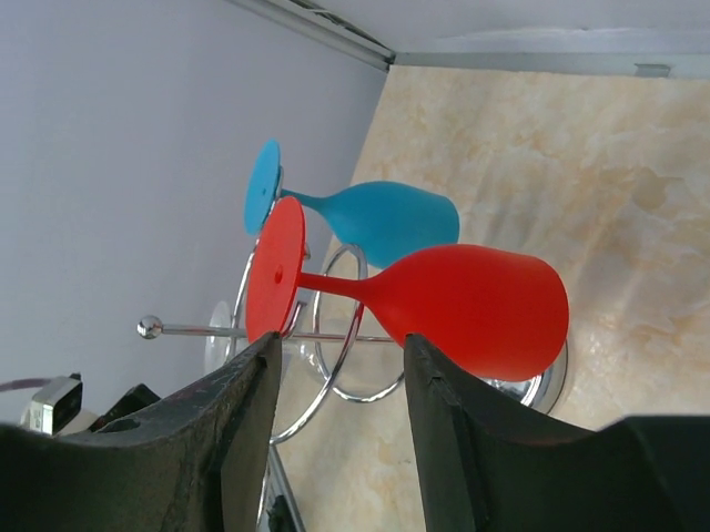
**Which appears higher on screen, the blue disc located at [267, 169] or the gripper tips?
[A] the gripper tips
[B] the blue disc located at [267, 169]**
B

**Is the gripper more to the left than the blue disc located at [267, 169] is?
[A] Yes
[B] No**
B

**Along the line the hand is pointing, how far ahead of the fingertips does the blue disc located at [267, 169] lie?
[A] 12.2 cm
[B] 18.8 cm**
B

